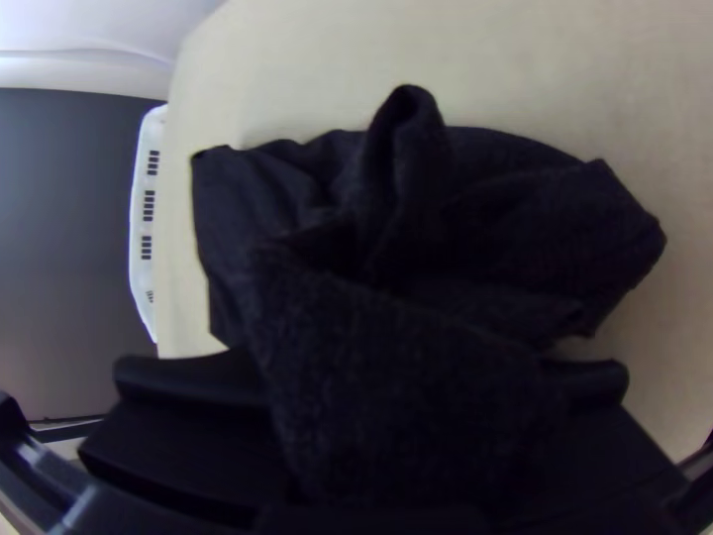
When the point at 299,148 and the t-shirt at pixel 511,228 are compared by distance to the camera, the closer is the t-shirt at pixel 511,228.
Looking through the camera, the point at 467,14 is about 12.6 cm away.
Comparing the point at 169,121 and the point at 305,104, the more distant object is the point at 169,121.
